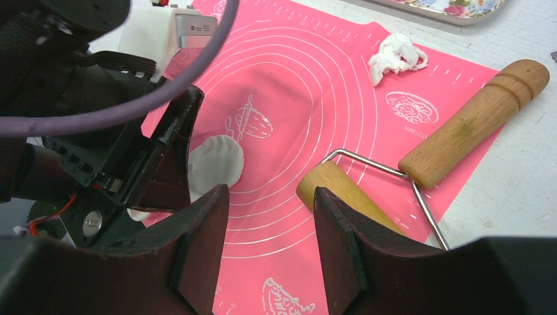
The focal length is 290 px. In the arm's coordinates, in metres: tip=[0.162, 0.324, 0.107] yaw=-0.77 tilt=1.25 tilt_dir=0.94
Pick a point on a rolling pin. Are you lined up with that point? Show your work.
Rolling pin: at (517, 84)
Going straight down, the gripper lands at: (319, 217)
Offset right in the picture: about 0.148 m
Offset up in the picture: about 0.078 m
Picture right, in the arm's axes = (cos(yaw), sin(yaw)) = (cos(-0.77), sin(-0.77)) = (0.718, -0.696)
Picture up, in the arm's axes = (-sin(yaw), cos(yaw)) = (0.696, 0.718)
Move = offset right * picture right + offset up * picture up = 0.148 * (0.718, -0.696) + 0.078 * (0.696, 0.718) = (0.161, -0.047) m
Target = tip + move = (0.162, 0.324) + (0.161, -0.047) = (0.323, 0.277) m
Length of the move = sqrt(0.161^2 + (-0.047)^2) = 0.168 m
Lined up (within 0.02 m)? 0.168 >= 0.02, so no
